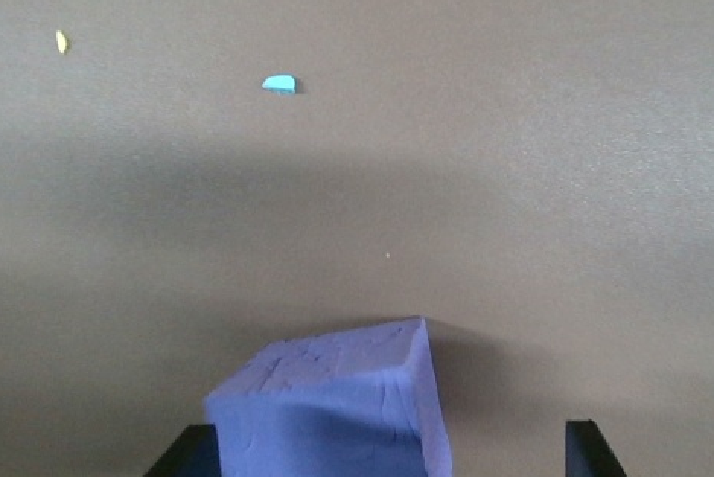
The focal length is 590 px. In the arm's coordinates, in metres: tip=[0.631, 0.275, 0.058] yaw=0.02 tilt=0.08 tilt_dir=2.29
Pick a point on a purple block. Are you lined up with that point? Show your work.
Purple block: pixel (338, 459)
Going straight down, the gripper lands at: (395, 422)
Gap right in the picture ≈ -0.016 m
Gap up in the picture ≈ -0.012 m
Picture right, in the arm's axes = (cos(yaw), sin(yaw)) = (cos(0.02), sin(0.02)) = (1.000, 0.020)
Picture up, in the arm's axes = (-sin(yaw), cos(yaw)) = (-0.020, 1.000)
Move = gap right * picture right + gap up * picture up = -0.016 * (1.000, 0.020) + (-0.012) * (-0.020, 1.000) = (-0.016, -0.012) m
Goal = tip + move = (0.631, 0.275) + (-0.016, -0.012) = (0.615, 0.263) m
Distance to move = sqrt((-0.016)^2 + (-0.012)^2) = 0.02000 m
Lined up (within 0.02 m)? 0.02000 >= 0.02, so no
